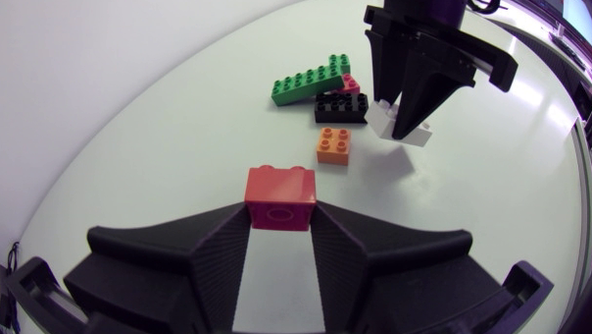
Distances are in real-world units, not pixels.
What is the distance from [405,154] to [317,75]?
0.466 feet

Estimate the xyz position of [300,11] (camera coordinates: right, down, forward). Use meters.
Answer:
(0.021, -0.448, 0.534)

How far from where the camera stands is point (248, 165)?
9.51 inches

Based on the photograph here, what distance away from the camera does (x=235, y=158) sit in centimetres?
25.0

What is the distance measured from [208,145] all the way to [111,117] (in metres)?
0.362

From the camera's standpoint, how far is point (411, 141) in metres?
0.184

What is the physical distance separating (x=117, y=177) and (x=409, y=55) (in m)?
0.397

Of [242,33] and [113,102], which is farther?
[242,33]

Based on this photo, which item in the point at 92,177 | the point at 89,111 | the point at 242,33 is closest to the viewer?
the point at 92,177

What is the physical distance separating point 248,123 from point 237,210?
21.3cm

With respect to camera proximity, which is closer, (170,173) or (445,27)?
(445,27)

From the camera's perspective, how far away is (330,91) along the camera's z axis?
0.267 metres

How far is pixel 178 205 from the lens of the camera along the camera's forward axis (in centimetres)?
22.4

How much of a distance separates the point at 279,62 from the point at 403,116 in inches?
11.01

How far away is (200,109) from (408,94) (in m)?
0.298

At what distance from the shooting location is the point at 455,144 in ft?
0.688

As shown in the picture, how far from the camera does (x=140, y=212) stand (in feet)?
0.736

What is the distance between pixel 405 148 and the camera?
221mm

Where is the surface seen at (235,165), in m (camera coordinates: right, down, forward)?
(-0.068, -0.001, 0.245)

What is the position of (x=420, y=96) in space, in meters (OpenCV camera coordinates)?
(0.087, -0.046, 0.131)

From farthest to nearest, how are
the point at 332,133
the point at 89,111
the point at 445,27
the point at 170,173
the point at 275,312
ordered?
the point at 89,111, the point at 170,173, the point at 332,133, the point at 275,312, the point at 445,27

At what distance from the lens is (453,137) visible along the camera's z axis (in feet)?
0.709
